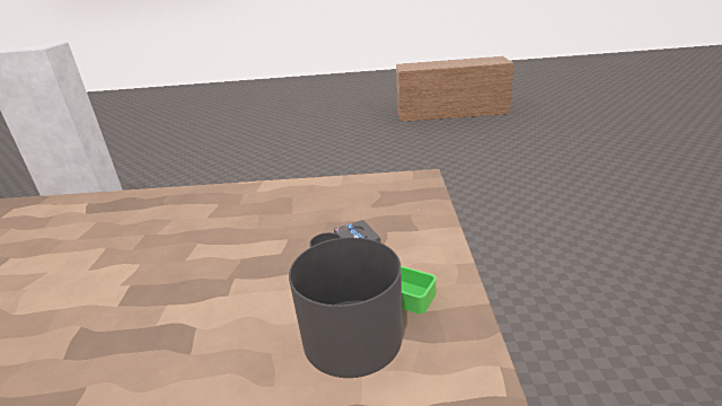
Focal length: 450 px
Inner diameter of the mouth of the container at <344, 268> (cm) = 12.2
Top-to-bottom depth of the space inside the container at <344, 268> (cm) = 9.9
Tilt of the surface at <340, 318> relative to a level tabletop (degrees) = 89
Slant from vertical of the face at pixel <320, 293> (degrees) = 1
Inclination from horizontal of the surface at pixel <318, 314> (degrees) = 89
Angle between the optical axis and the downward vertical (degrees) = 61
